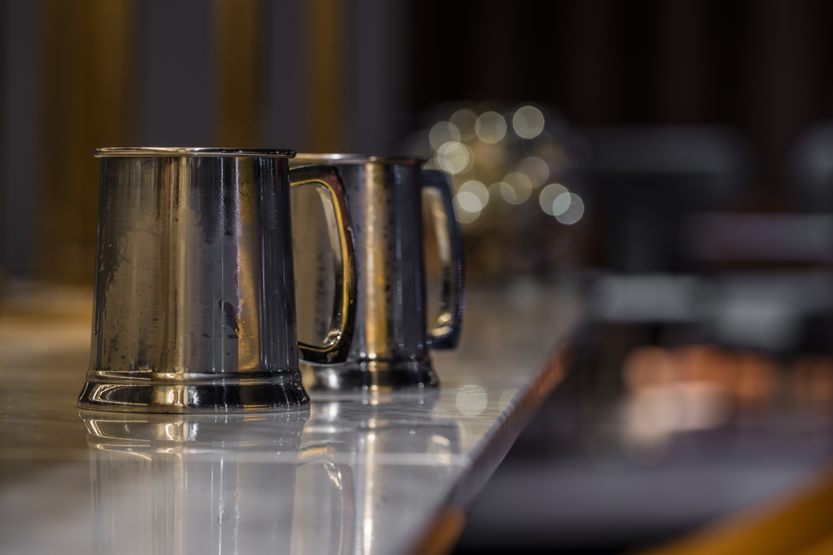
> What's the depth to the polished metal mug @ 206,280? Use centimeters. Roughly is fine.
Depth: 72 centimeters.
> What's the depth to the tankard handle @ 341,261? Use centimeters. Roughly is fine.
Depth: 77 centimeters.
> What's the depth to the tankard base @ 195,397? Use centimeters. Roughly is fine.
Depth: 73 centimeters.
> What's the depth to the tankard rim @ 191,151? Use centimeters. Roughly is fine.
Depth: 72 centimeters.
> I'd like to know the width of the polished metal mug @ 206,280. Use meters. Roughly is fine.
I'd put it at 0.12 meters.
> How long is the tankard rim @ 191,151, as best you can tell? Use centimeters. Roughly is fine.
Maybe 9 centimeters.
